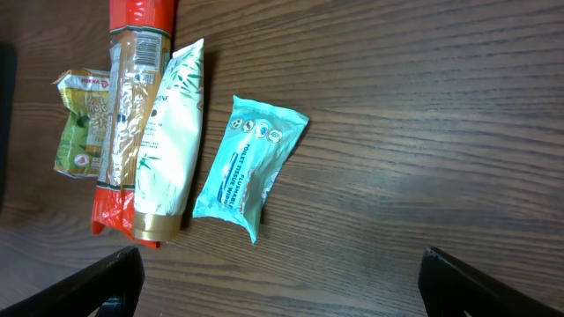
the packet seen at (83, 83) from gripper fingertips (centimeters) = 36.2
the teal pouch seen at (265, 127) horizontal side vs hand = left
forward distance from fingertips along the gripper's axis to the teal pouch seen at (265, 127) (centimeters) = 17.7
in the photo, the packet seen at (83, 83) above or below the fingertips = above
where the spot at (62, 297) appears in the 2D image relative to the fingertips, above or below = below
